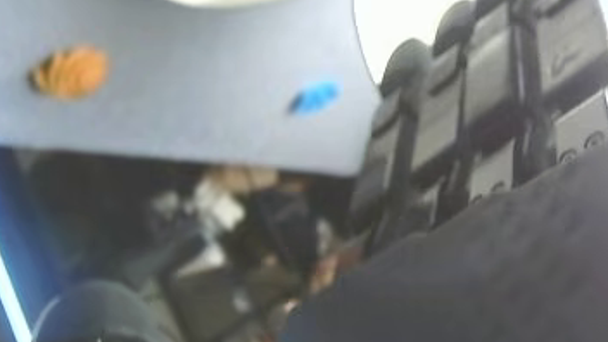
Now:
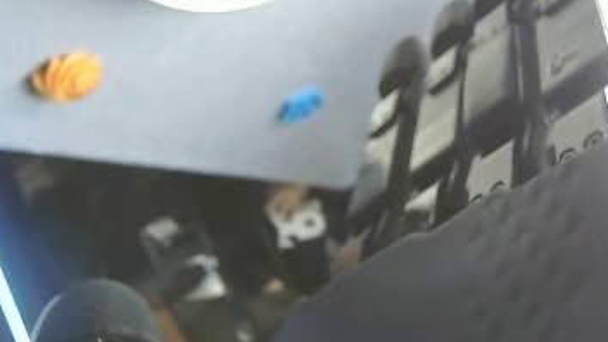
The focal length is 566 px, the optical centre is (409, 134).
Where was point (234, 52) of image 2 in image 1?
[248, 46]
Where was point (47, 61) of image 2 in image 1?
[50, 57]
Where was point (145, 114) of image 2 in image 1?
[153, 108]
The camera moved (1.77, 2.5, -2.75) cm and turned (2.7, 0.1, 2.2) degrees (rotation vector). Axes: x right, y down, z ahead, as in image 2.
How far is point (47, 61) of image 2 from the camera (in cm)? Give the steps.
In image 1: (50, 57)
Lens distortion: small
With the camera's turn undone = (50, 57) rotated by (-2.7, -0.1, -2.2) degrees = (48, 98)
Shift in y = 98 - 61 = 37 px
Pixels from centre = 98 - 134 = -36 px
Depth = (focal length * move down - pixels from centre * move ahead) / shift = (566 * 2.5 - (-36) * (-2.75)) / 37 = (1415 - 99) / 37 = 1316 / 37 = 35.6 cm
